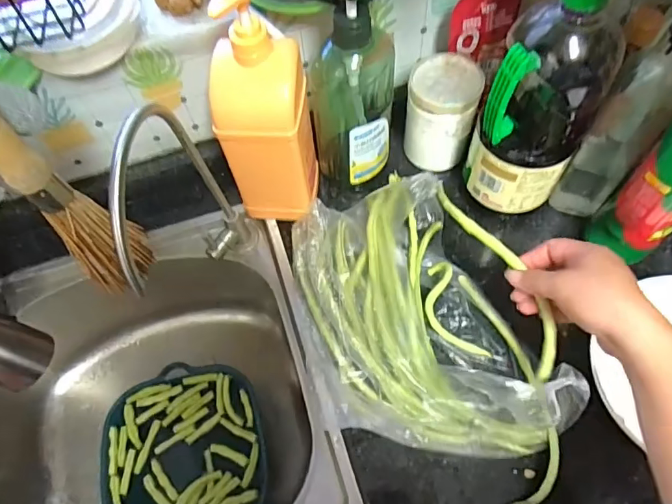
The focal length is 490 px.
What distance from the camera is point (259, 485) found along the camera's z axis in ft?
1.970

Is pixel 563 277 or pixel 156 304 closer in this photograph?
pixel 563 277

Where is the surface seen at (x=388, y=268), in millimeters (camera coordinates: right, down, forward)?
(61, 19, 569)

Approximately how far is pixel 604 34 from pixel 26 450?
0.813m

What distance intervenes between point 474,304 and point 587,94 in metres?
0.240

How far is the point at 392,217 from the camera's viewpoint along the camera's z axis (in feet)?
1.961

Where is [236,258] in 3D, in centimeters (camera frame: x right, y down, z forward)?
(-12.9, 0.8, 62.6)

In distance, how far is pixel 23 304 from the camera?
0.621 meters

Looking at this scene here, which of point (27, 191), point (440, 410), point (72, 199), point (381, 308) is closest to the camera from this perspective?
point (27, 191)

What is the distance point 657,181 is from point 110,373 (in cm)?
76.1

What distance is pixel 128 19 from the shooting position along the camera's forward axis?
45.4 centimetres

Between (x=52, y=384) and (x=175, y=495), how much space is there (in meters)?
0.281

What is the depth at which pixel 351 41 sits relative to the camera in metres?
0.460

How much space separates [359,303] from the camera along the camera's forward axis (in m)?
0.547

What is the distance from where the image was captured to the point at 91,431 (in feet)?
2.363

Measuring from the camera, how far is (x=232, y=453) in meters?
0.626

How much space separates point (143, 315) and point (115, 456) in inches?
8.89

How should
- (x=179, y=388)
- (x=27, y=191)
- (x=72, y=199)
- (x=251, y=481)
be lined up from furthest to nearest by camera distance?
(x=179, y=388), (x=251, y=481), (x=72, y=199), (x=27, y=191)

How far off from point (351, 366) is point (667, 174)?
0.341 metres

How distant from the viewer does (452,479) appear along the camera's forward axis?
1.588 feet

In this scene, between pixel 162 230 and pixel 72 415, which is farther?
pixel 72 415

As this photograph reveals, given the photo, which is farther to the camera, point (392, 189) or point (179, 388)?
point (179, 388)

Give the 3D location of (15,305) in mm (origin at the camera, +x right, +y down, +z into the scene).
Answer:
(-411, 69, 613)
